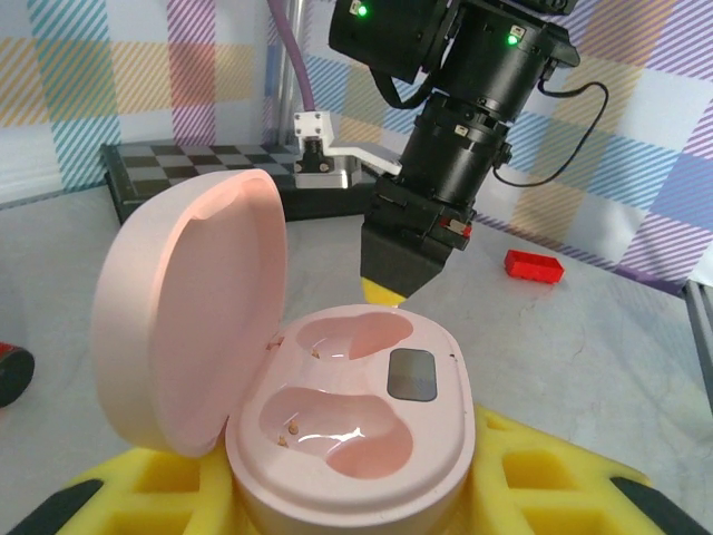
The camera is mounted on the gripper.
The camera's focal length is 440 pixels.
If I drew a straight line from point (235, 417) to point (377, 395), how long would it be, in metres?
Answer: 0.023 m
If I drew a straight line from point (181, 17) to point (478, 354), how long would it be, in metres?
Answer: 0.589 m
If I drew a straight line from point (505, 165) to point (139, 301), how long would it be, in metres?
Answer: 0.731 m
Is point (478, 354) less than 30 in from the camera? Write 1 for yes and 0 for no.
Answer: 1
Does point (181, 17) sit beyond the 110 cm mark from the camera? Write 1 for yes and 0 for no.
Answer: 0
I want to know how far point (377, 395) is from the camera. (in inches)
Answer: 2.9 in
